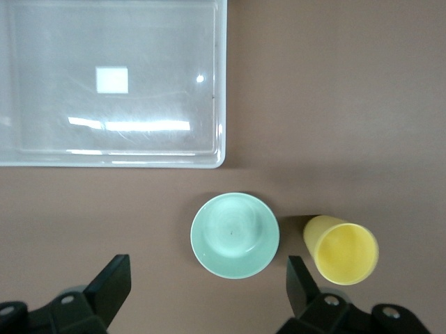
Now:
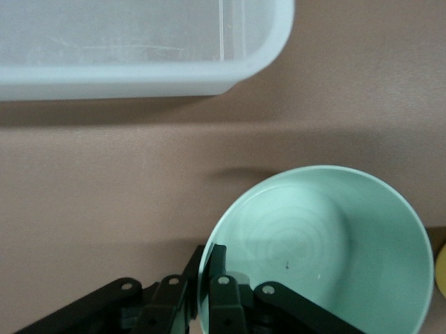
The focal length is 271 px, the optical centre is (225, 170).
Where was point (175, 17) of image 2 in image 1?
[193, 128]
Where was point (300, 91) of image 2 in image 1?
[243, 159]
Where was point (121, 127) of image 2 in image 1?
[169, 172]
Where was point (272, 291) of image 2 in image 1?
on the gripper
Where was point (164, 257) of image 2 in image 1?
[184, 229]
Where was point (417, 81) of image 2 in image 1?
[293, 156]
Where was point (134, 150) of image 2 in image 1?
[174, 181]
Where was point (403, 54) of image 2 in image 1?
[286, 145]
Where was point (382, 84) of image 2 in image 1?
[278, 157]
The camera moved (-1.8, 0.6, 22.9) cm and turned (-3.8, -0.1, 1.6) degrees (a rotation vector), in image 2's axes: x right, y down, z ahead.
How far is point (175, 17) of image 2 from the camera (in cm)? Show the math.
In image 1: (193, 128)
Lens distortion: small
With the camera's turn undone = (193, 128) rotated by (3.8, 0.1, -1.6) degrees = (192, 110)
Parallax in y = 110 - 17 = 93 px
Pixels from centre = 110 - 170 = -60 px
Depth = (focal length * move down - pixels from centre * move ahead) / parallax = (271 * 0.6 - (-60) * 22.9) / 93 = (162.6 - (-1374)) / 93 = 1536.6 / 93 = 16.5 cm
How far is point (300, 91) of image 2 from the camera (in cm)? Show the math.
In image 1: (243, 159)
Lens distortion: small
With the camera's turn undone = (243, 159) rotated by (3.8, 0.1, -1.6) degrees = (243, 140)
Parallax in x = 243 - 300 = -57 px
Pixels from centre = 243 - 225 = 18 px
Depth = (focal length * move right - pixels from centre * move ahead) / parallax = (271 * (-1.8) - 18 * 22.9) / (-57) = (-487.8 - 412.2) / (-57) = -900 / (-57) = 15.8 cm
